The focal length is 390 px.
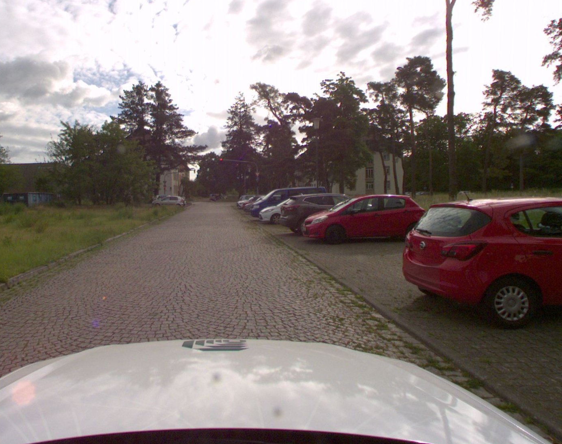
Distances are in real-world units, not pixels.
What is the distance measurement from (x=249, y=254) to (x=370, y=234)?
15.0 ft

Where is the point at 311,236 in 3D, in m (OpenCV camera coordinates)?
(0.83, 0.44, 12.88)

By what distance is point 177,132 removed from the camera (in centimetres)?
6870

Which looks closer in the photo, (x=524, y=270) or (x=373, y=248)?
(x=524, y=270)

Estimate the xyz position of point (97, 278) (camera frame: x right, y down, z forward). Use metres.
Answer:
(-3.48, 1.08, 6.99)

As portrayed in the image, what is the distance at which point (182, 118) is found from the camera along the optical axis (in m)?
68.2

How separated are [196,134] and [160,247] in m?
58.0

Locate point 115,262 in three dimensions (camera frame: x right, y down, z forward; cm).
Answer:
(-396, 96, 882)

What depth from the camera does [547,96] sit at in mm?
67078

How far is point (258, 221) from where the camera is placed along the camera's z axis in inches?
931

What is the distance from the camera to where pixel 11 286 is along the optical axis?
6619 millimetres

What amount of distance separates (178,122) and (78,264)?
191ft

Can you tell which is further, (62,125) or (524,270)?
(62,125)

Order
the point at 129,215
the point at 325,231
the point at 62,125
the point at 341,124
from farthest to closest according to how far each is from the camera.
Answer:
the point at 341,124 → the point at 62,125 → the point at 129,215 → the point at 325,231

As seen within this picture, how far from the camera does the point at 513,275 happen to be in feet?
17.8

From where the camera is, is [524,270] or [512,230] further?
[512,230]

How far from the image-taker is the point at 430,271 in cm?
556

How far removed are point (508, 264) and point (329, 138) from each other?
46114 millimetres

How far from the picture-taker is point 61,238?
12.2 meters

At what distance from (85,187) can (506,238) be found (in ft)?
139

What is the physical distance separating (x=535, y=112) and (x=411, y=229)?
71644mm

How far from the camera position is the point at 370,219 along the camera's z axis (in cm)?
1288

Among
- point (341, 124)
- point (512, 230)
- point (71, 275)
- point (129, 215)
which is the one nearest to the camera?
point (512, 230)
